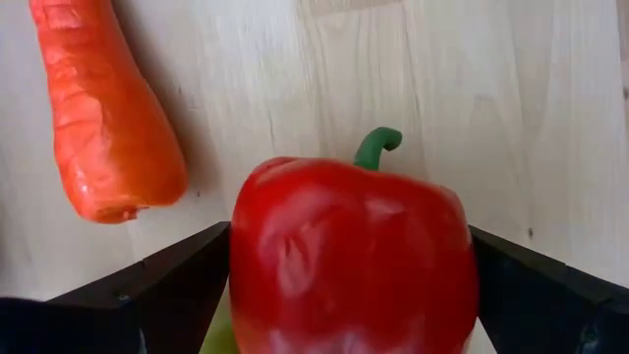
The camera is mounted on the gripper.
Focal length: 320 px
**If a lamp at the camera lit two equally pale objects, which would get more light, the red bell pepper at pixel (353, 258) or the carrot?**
The red bell pepper.

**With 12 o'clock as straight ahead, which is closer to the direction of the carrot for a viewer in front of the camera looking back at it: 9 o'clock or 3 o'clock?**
3 o'clock.

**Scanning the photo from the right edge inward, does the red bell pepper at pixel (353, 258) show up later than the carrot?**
No.

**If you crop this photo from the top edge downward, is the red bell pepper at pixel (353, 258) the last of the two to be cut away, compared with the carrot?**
Yes.

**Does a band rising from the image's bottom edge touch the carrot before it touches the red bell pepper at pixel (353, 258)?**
No.

